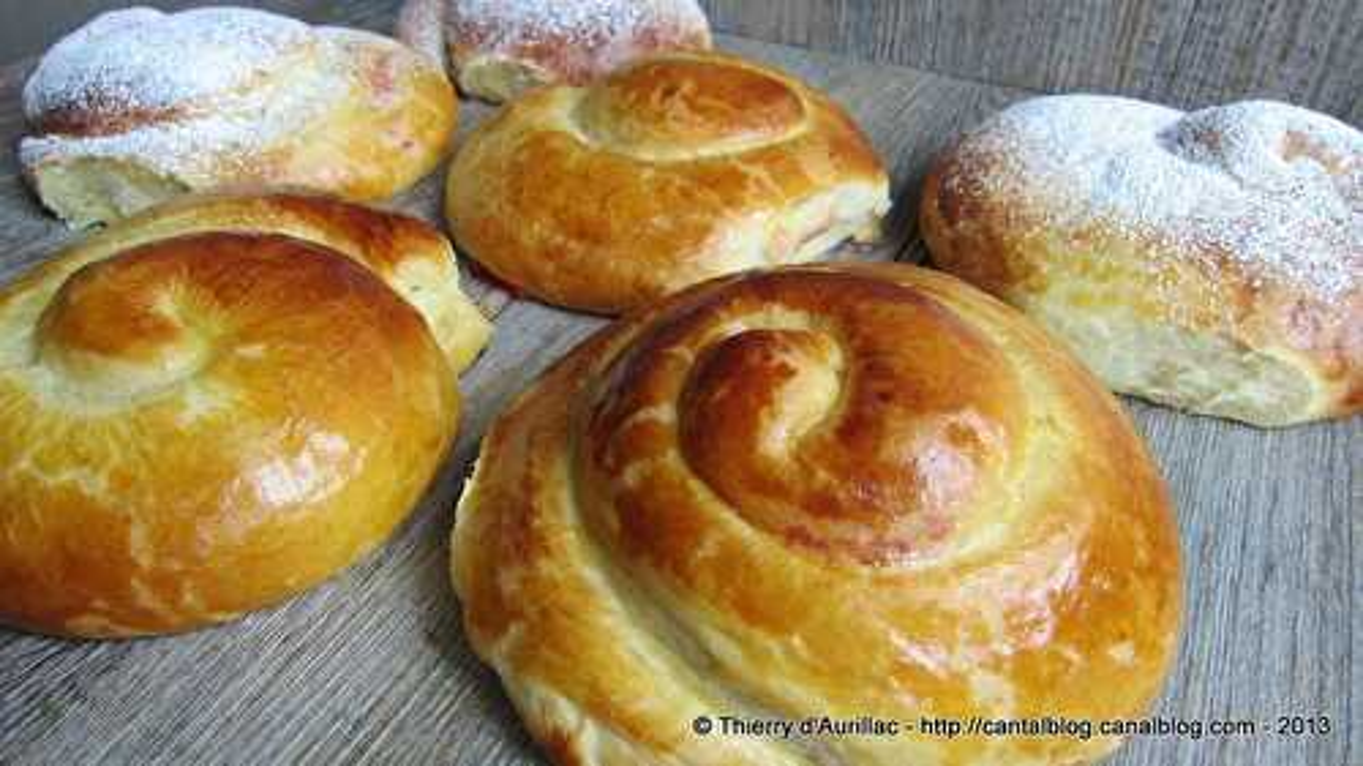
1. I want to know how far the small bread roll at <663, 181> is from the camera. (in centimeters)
37.0 cm
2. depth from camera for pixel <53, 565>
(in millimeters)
285 mm
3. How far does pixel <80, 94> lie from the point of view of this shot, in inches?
15.8 in
